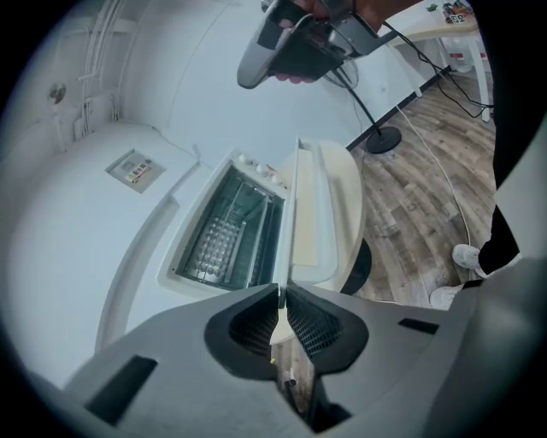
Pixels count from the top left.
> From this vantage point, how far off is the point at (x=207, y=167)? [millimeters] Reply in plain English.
About 1572 mm from the camera.
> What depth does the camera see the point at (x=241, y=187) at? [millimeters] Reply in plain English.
Its depth is about 416 mm.
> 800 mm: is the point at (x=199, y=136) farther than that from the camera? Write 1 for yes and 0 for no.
1
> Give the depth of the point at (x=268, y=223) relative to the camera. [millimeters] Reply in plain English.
That's 421 mm.
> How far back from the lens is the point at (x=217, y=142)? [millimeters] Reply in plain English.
Depth: 1385 mm.
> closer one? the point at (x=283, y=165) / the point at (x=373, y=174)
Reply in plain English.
Looks like the point at (x=283, y=165).
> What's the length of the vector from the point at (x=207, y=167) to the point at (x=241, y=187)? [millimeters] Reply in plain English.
roughly 1548 mm
